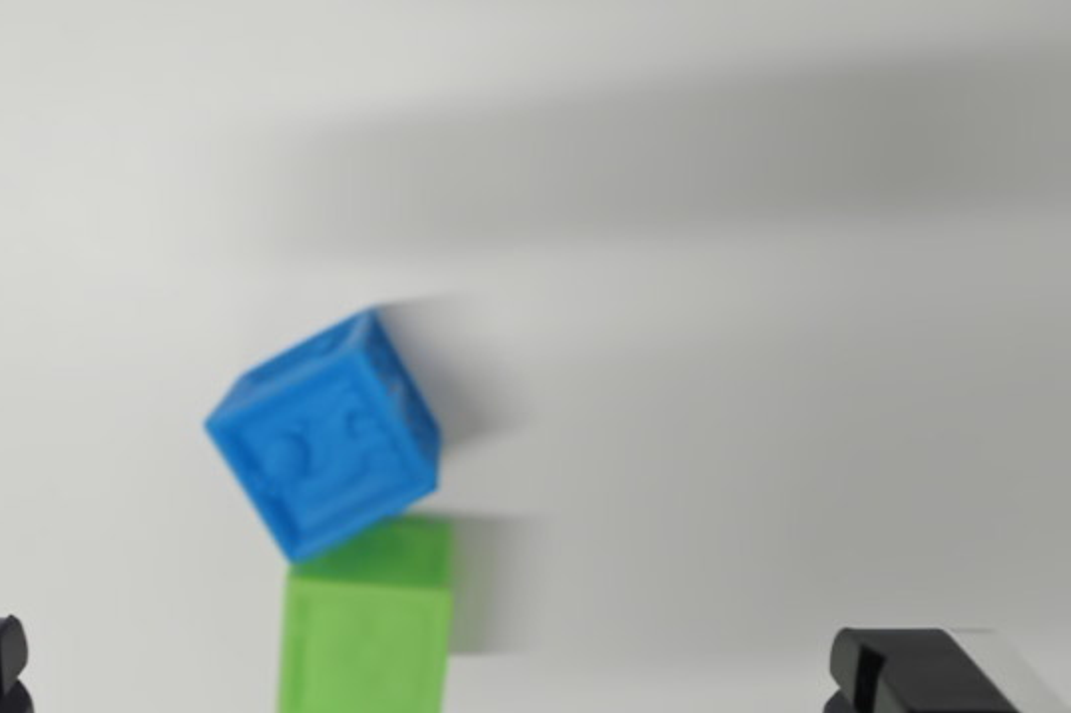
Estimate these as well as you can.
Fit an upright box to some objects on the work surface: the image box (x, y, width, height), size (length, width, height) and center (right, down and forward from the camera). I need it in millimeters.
- blue cube: [205, 311, 235, 251]; [57, 56, 51]; [-65, 22, 325] mm

